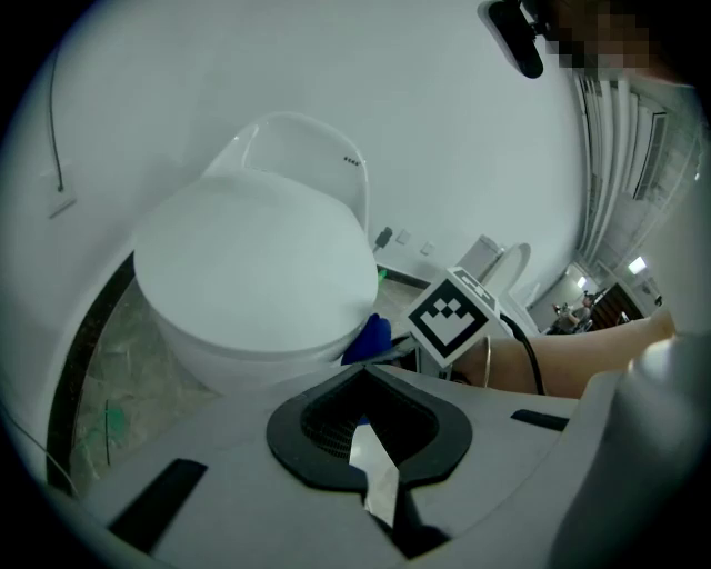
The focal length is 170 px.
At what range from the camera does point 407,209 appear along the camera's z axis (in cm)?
95.6

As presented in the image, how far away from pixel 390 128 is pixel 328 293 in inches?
34.80

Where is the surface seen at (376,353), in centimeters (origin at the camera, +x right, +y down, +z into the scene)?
(2.2, 9.5, 21.2)

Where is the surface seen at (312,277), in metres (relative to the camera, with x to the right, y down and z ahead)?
(-0.058, -0.007, 0.202)

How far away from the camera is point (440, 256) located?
1.288 m

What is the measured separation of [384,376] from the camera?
90 millimetres

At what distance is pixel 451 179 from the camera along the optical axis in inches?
34.18

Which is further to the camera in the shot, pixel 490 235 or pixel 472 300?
pixel 490 235

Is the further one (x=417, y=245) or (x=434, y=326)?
(x=417, y=245)

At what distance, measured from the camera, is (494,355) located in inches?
5.07

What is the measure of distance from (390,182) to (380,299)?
699 mm

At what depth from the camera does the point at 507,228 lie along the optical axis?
4.175ft

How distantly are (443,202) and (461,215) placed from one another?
0.717 feet

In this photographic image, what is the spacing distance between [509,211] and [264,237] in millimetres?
1843

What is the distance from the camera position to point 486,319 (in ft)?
0.374

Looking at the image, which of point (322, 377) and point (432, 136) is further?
point (432, 136)

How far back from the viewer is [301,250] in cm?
21.7

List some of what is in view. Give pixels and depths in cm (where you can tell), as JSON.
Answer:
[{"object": "pale strip", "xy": [372, 467]}, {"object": "blue cloth", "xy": [367, 339], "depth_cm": 22.7}, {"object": "bowl", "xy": [256, 278]}]
